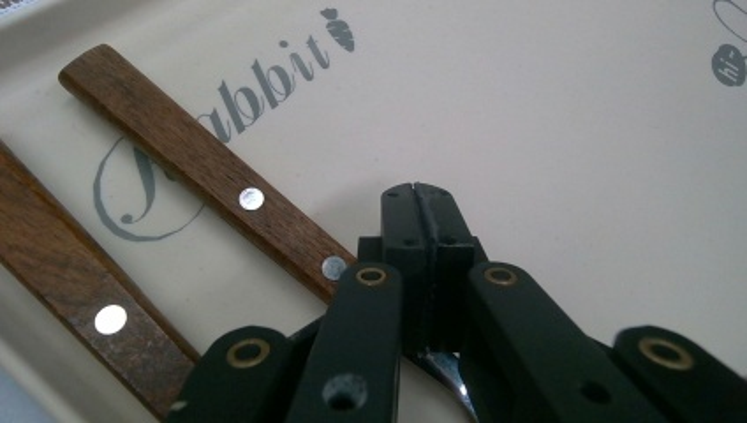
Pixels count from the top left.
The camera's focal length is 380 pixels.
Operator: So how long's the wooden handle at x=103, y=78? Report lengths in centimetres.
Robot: 8.5 centimetres
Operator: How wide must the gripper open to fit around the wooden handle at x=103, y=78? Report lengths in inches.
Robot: 0.6 inches
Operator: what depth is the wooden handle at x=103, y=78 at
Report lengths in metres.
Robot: 0.100 metres
